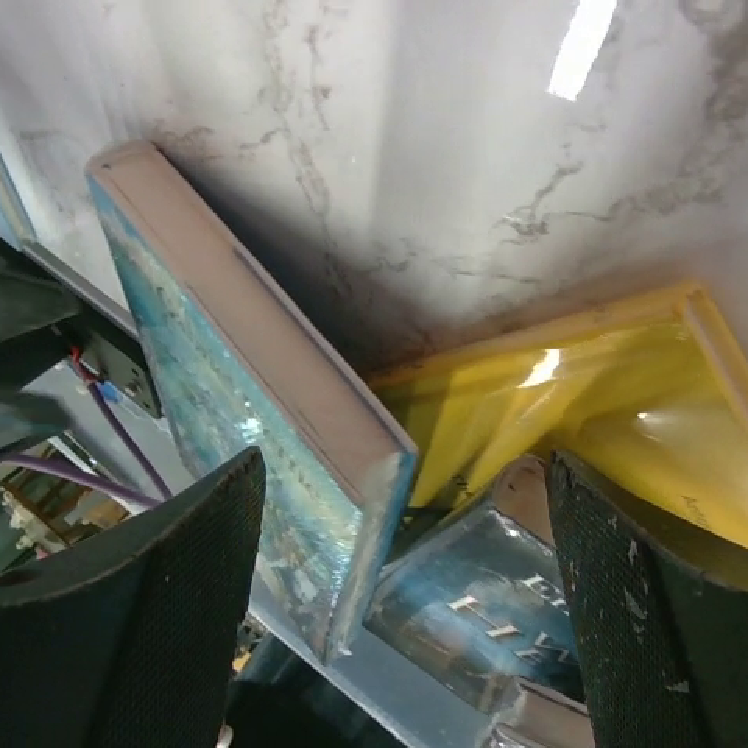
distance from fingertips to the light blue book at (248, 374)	48 mm
